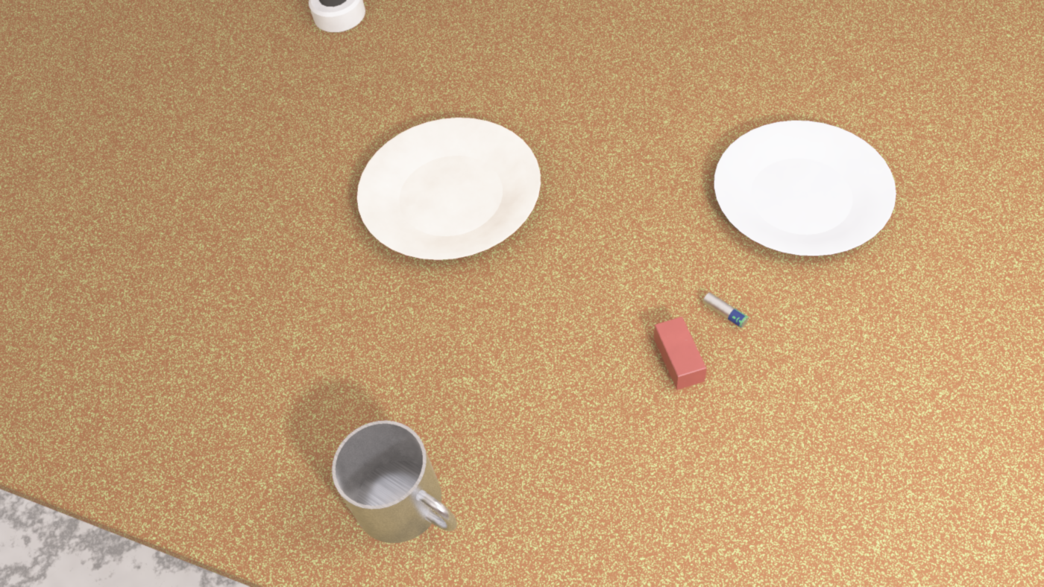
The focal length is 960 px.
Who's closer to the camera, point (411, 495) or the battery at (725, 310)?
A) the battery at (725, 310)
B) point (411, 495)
B

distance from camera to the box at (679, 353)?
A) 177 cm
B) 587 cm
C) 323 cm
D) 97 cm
D

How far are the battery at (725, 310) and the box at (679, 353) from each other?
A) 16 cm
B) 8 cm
B

